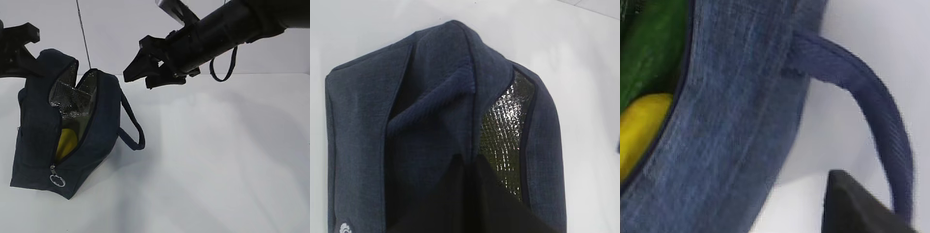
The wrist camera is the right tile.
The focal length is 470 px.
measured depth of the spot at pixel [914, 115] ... 32.5 cm
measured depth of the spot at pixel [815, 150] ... 35.7 cm
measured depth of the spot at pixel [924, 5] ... 33.7 cm
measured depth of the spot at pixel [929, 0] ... 33.6 cm
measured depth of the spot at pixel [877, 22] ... 35.3 cm
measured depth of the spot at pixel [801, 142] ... 36.5 cm
